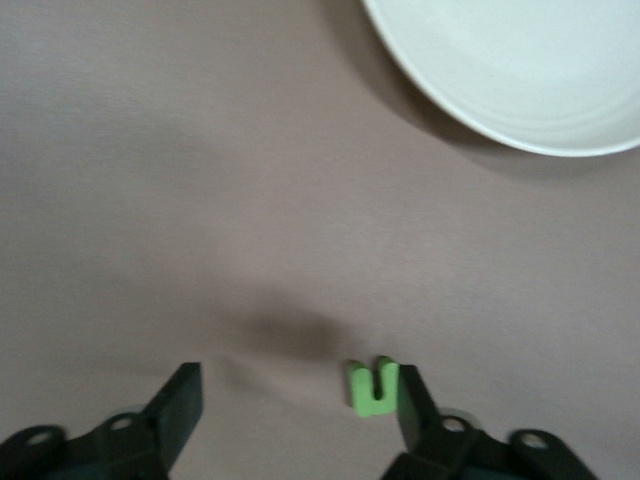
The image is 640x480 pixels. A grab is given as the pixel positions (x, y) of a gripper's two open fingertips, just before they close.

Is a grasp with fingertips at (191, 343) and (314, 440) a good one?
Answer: No

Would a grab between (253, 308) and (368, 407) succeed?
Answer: No

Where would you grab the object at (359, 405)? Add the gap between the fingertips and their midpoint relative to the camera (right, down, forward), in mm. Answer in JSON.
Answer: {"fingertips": [[310, 341], [423, 429]], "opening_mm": 73, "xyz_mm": [22, 68, 183]}

